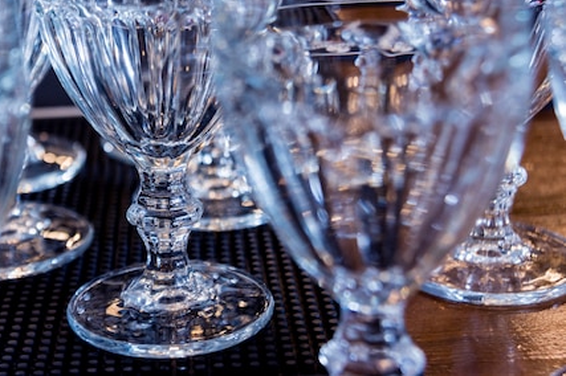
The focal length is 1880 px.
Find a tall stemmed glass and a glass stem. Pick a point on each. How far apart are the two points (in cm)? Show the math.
Tall stemmed glass: at (147, 89), depth ≈ 68.1 cm
Glass stem: at (163, 238), depth ≈ 72.4 cm
Gap in the image plane ≈ 5.8 cm
Depth gap = 72.4 - 68.1 = 4.3 cm
Total distance = sqrt(gap in the image plane^2 + depth gap^2) = sqrt(5.8^2 + 4.3^2) = 7.2 cm
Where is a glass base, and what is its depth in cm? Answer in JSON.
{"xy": [176, 323], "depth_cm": 70.4}
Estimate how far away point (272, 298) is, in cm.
70.9
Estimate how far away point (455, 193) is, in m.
0.571
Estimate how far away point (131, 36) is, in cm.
67.5
